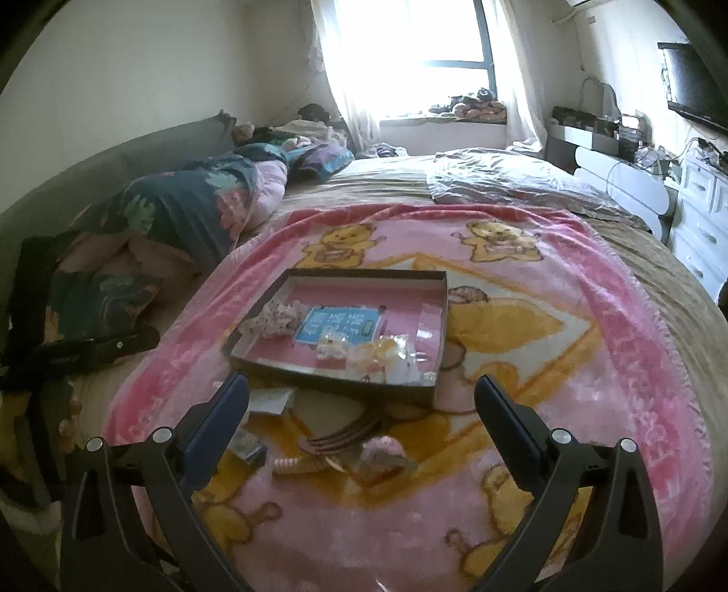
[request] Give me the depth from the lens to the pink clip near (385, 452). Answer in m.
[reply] Around 0.230 m.
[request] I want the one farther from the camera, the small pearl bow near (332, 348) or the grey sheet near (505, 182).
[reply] It would be the grey sheet.
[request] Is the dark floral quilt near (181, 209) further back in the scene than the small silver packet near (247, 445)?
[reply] Yes
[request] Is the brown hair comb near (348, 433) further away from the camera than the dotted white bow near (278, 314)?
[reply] No
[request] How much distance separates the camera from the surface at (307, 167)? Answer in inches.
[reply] It's 49.7 in away.
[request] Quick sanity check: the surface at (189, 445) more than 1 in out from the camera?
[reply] Yes
